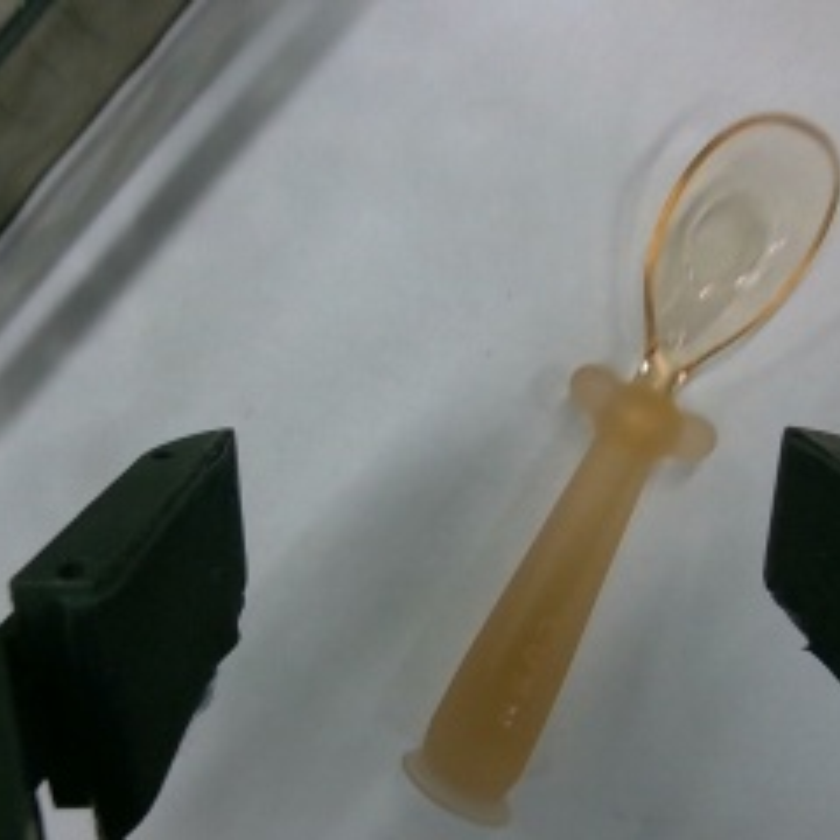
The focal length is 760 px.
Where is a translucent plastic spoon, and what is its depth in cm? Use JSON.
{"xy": [754, 197], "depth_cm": 14.3}
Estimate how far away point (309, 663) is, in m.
0.143
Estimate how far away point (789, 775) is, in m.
0.142
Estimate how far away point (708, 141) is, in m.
0.143
